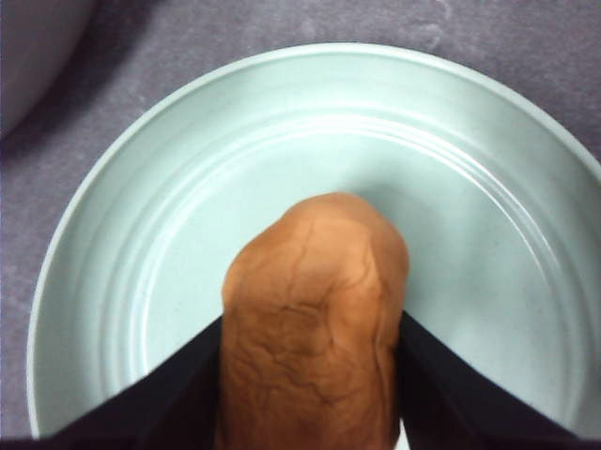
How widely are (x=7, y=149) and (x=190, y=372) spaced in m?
0.171

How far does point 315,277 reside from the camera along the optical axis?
94 mm

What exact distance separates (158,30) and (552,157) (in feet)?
0.544

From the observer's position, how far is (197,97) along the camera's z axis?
0.152m

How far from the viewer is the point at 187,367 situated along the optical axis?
0.297 ft

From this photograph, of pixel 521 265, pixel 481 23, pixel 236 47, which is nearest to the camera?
pixel 521 265

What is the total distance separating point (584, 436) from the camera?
5.16 inches

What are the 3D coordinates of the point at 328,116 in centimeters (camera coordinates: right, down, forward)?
(0.7, -3.9, 15.6)

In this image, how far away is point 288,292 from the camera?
0.093 m

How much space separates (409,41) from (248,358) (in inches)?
5.26

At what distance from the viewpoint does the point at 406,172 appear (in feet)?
0.498

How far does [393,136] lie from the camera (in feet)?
0.500

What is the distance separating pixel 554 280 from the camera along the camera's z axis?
13.5 centimetres

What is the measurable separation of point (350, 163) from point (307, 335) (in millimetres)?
82

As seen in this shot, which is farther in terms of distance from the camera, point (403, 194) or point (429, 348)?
point (403, 194)

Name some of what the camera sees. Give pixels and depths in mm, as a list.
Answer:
- pale green plate (451,178): 147 mm

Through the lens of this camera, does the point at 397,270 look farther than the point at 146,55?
No

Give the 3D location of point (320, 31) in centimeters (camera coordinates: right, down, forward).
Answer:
(0.5, -7.8, 17.3)
